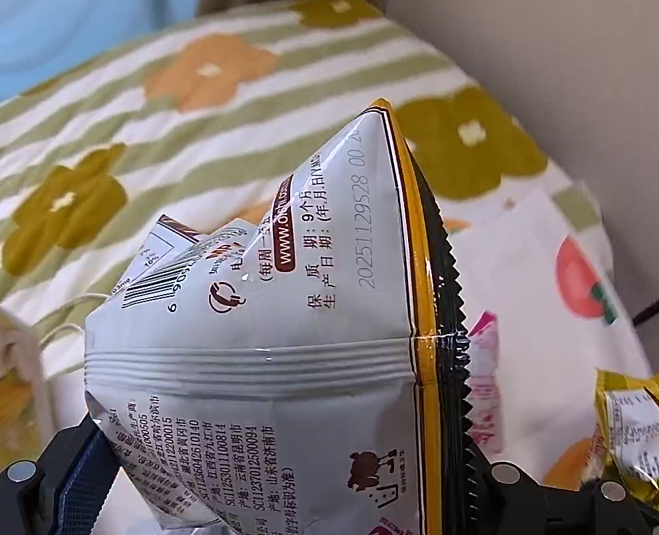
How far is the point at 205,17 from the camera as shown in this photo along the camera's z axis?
102.0 centimetres

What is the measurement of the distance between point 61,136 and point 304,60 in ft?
2.000

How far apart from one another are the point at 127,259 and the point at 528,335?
562mm

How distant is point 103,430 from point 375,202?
8.6 centimetres

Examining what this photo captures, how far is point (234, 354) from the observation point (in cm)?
7.7

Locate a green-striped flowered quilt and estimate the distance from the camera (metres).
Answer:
(133, 144), 0.744 metres

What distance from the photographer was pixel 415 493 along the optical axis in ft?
0.228

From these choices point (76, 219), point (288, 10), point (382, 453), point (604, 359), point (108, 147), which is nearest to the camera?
point (382, 453)

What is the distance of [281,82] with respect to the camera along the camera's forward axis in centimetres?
85.3

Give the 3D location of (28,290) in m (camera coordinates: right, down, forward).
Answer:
(-0.508, 0.034, 0.558)

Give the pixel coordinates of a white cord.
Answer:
[68, 325]

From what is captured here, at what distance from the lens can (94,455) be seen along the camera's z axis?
80 mm

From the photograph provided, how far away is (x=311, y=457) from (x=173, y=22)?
1442mm

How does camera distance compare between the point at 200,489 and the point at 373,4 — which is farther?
the point at 373,4

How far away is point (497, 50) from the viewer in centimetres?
82.9

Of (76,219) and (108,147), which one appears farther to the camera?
(108,147)

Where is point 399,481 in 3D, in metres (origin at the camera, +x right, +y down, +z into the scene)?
(0.015, 0.040, 0.070)

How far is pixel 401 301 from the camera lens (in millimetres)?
73

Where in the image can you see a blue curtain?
[0,24]

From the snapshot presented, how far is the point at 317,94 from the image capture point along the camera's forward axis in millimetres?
823
